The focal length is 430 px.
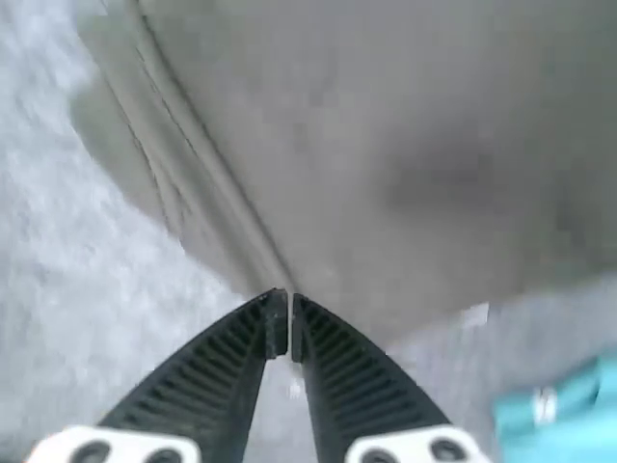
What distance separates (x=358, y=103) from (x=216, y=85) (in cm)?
5.4

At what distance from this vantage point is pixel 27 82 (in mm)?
164

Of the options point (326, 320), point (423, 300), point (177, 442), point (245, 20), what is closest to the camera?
point (177, 442)

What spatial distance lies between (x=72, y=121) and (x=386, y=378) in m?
0.153

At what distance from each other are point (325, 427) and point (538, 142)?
0.143m

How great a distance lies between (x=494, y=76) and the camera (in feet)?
0.533

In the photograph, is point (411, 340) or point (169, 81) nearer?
point (169, 81)

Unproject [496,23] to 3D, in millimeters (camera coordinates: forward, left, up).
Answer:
(155, -63, 74)

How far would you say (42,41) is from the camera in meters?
0.158

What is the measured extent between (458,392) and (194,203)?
16.1 cm

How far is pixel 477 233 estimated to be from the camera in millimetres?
188

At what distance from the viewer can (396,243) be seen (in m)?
0.191

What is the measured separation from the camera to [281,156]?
0.576 feet

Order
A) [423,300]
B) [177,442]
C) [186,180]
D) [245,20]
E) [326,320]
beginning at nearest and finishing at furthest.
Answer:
1. [177,442]
2. [326,320]
3. [245,20]
4. [186,180]
5. [423,300]

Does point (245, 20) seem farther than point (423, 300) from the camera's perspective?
No

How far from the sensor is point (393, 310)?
0.670 ft

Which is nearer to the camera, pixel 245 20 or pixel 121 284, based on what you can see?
pixel 245 20

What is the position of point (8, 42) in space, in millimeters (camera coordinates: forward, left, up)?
(159, 114, 70)

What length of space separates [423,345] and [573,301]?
0.233ft

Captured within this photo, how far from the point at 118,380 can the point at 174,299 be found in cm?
5.9

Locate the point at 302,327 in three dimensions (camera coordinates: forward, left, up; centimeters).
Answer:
(11.8, 0.4, -2.6)

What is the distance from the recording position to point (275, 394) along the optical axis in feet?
0.735

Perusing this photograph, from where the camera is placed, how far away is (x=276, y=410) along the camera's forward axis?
0.228m
